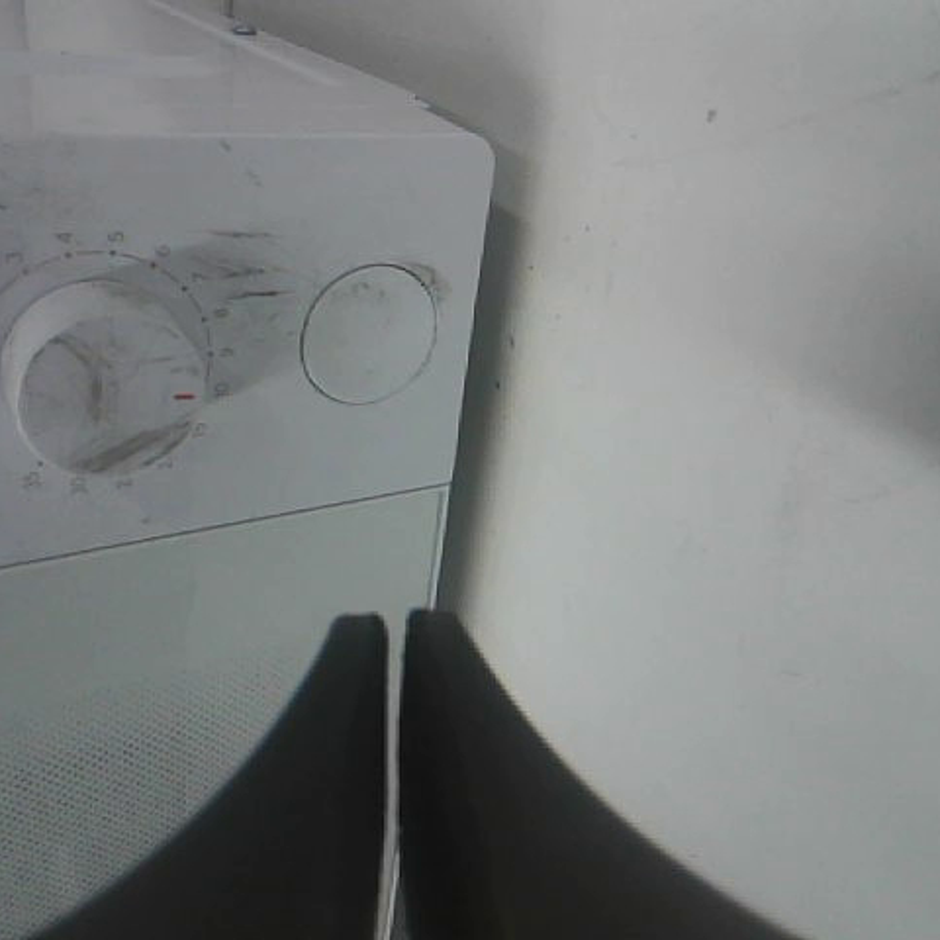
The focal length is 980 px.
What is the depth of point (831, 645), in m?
0.178
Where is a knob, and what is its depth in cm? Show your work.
Location: (104, 376)
Endpoints: (2, 376), (204, 376)
Apparent span = 204 - 2 = 202 px
True span: about 3.8 cm
Distance = focal length * true span / apparent span = 980 * 3.8 / 202 = 18.4 cm
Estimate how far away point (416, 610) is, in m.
0.280
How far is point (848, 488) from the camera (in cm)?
17.1
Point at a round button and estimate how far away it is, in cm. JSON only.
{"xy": [371, 333], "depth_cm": 23.1}
